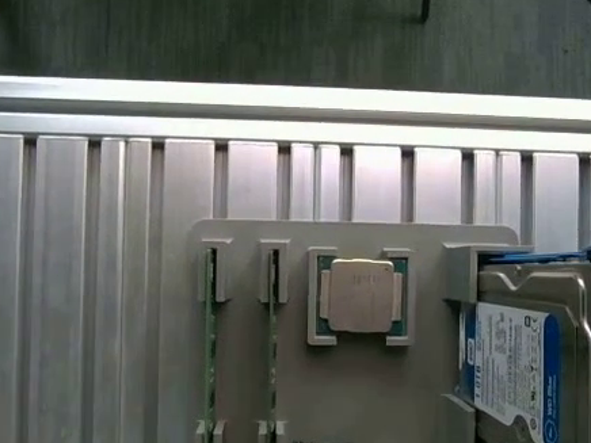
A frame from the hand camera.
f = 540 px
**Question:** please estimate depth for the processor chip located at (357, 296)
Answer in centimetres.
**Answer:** about 31.7 centimetres

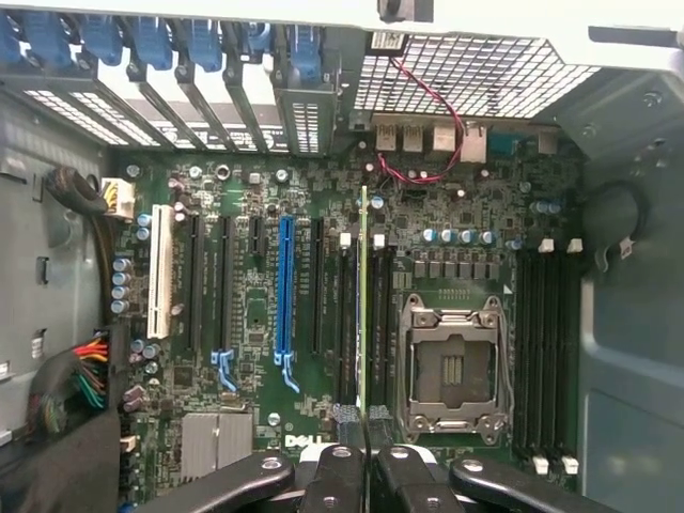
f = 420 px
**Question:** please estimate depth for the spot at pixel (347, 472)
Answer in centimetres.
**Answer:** about 9.7 centimetres

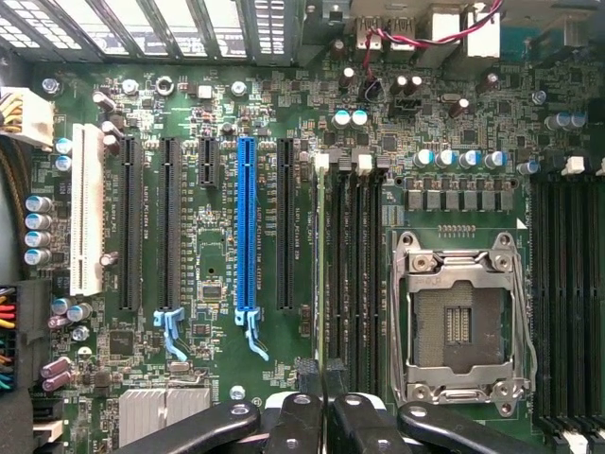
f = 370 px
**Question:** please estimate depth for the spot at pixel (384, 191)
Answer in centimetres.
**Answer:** about 20.6 centimetres

